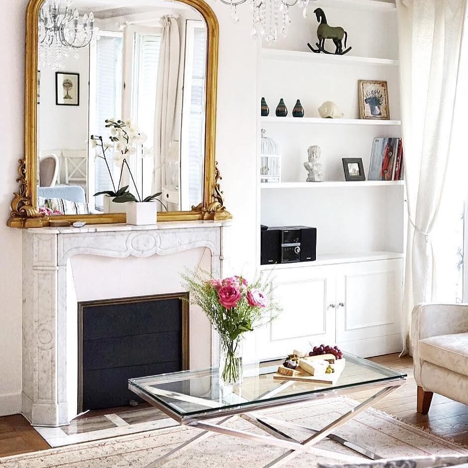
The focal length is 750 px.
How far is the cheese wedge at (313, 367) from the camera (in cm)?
333.0
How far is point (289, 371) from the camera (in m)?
3.34
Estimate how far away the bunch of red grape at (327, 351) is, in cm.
352.1
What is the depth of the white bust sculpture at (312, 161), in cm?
534.4
